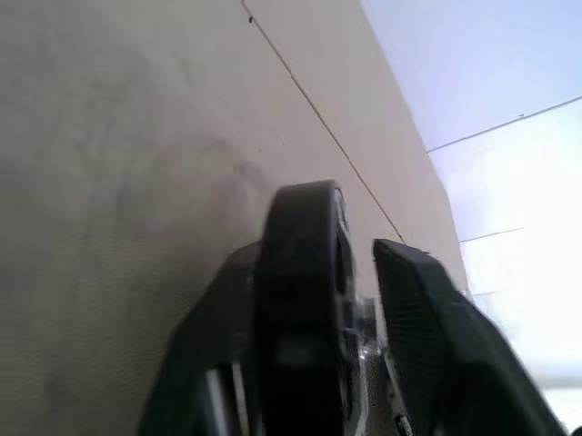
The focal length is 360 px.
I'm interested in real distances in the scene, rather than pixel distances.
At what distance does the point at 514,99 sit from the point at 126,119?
730mm

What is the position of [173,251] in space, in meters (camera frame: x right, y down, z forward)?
(-0.032, 0.008, 0.097)

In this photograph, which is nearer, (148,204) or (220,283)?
(220,283)

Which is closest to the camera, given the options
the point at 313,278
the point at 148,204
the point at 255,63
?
the point at 313,278

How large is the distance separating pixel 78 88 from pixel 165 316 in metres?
0.059

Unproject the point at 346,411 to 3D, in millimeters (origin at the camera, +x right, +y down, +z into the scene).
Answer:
(11, 39, 71)

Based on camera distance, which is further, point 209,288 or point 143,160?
point 143,160

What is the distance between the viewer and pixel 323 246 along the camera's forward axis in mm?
74

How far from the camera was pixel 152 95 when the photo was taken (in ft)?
0.340

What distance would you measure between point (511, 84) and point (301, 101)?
0.581 metres

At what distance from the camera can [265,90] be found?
0.170m

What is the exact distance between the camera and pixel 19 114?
0.234ft

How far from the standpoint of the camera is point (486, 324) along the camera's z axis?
0.064m

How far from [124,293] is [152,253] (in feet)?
0.041

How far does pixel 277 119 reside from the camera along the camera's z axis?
0.570 ft

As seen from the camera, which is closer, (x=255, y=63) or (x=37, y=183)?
(x=37, y=183)

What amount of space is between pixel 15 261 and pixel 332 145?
0.194 m

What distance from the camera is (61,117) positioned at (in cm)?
7.9

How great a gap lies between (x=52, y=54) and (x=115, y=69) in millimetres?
17

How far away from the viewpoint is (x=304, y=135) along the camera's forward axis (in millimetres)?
198

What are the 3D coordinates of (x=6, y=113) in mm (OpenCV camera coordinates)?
(-56, -21, 69)

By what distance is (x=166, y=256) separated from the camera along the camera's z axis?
0.094 m

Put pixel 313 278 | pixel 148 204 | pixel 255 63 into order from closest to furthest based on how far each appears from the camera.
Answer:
pixel 313 278, pixel 148 204, pixel 255 63
